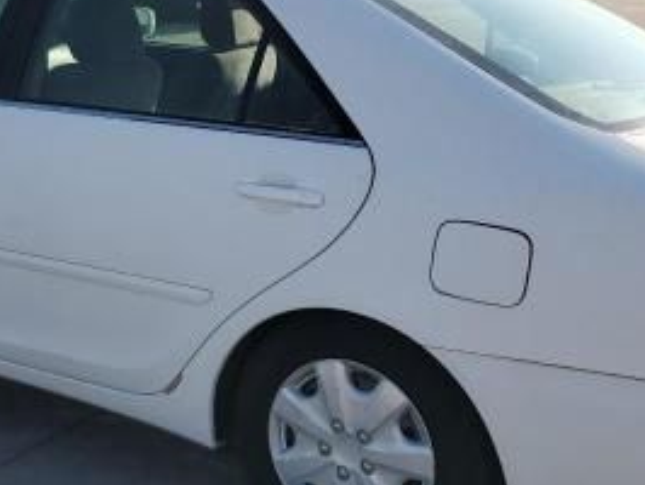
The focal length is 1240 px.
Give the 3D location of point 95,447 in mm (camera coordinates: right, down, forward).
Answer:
(-708, 639, 3848)

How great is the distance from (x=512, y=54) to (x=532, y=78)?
0.15 m

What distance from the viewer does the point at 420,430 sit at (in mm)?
2995

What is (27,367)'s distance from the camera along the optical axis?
140 inches

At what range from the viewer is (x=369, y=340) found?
2975 millimetres

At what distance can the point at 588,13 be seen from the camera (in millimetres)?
3845

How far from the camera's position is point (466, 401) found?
9.59 ft

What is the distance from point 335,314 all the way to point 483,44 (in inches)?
31.4

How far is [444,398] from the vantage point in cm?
291

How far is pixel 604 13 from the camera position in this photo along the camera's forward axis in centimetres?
394

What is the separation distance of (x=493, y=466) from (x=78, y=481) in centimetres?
130

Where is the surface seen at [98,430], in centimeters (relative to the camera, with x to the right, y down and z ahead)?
(-72, 60, 397)

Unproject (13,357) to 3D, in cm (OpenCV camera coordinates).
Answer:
(-90, 34, 357)

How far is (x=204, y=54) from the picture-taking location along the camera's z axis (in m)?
3.33

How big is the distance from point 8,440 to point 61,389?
450 mm

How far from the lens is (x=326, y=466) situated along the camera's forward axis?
3152 mm
